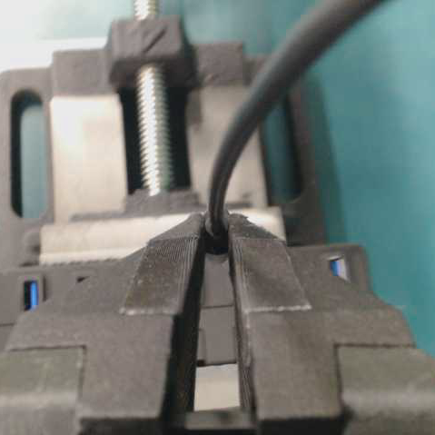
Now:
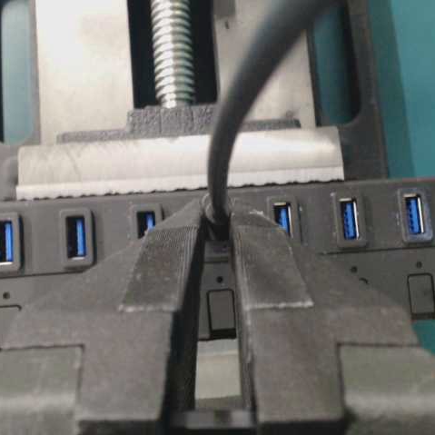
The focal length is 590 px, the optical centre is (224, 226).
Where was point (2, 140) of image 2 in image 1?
[21, 216]
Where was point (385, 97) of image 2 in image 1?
[323, 179]
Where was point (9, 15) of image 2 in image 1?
[27, 120]
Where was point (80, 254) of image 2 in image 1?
hidden
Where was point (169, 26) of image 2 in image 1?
[153, 132]
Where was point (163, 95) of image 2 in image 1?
[149, 185]
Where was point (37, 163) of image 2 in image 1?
[56, 236]
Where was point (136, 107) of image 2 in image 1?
[129, 194]
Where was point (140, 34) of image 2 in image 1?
[131, 135]
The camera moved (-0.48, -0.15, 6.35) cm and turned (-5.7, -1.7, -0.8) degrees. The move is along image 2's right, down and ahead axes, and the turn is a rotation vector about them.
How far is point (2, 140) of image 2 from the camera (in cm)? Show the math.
Match in image 1: (21, 216)
Lens distortion: small
With the camera's turn undone = (21, 216) rotated by (5.7, 1.7, 0.8) degrees = (40, 155)
Shift in x = 40 − 2 = 38 px
Pixels from centre = 40 − 224 = -184 px
Depth = (focal length × move right − pixels from centre × move ahead) ÷ shift = (590 × (-0.48) − (-184) × 6.35) ÷ 38 = (-283.2 − (-1168.4)) ÷ 38 = 885.2 ÷ 38 = 23.3 cm
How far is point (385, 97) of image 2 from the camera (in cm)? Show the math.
Match in image 1: (323, 179)
Lens distortion: small
With the camera's turn undone = (323, 179) rotated by (5.7, 1.7, 0.8) degrees = (344, 120)
Shift in x = 344 − 385 = -41 px
Pixels from centre = 344 − 224 = 120 px
Depth = (focal length × move right − pixels from centre × move ahead) ÷ shift = (590 × (-0.48) − 120 × 6.35) ÷ (-41) = (-283.2 − 762) ÷ (-41) = -1045.2 ÷ (-41) = 25.5 cm
